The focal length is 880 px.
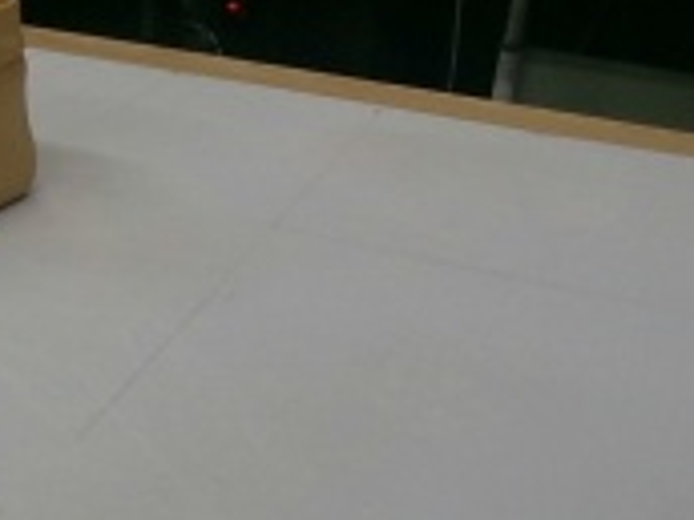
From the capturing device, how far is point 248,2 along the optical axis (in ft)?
6.24

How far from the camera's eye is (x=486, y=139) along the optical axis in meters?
0.43

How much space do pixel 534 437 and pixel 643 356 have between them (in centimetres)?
5.8

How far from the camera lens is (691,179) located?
399mm

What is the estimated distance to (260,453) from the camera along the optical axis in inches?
8.74

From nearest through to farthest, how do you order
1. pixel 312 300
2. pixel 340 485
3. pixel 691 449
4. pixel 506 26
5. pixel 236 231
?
pixel 340 485 → pixel 691 449 → pixel 312 300 → pixel 236 231 → pixel 506 26

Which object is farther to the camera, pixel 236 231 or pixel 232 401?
pixel 236 231

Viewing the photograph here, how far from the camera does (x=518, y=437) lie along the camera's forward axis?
237mm

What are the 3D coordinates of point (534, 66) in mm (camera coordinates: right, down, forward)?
(350, -363, 1704)

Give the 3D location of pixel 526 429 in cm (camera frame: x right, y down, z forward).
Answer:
(4.8, 4.6, 24.0)

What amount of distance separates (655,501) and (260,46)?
5.893 ft

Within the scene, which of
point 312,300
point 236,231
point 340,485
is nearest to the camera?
point 340,485

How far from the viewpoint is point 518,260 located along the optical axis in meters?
0.32

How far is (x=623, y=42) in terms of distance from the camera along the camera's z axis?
1647 millimetres

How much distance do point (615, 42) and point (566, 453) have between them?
5.068 feet

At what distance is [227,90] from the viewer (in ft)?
1.53

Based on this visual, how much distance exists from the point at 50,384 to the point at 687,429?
0.580ft

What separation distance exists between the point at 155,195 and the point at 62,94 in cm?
13.4

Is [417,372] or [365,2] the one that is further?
[365,2]

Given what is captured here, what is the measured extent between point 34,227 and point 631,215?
0.771ft

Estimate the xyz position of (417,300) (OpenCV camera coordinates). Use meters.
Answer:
(0.023, 0.014, 0.295)

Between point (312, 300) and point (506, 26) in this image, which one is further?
point (506, 26)

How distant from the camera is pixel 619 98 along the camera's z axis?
5.503 feet
